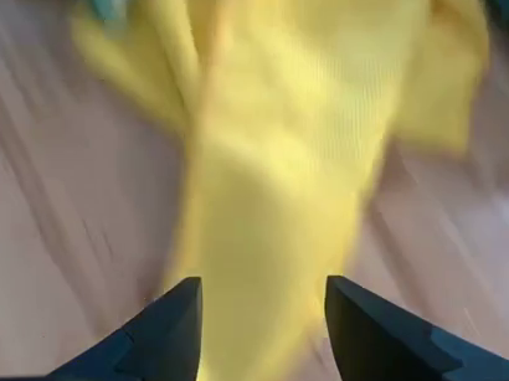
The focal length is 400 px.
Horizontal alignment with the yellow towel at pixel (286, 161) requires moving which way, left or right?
right
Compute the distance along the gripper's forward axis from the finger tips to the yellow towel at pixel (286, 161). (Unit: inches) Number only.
3.6
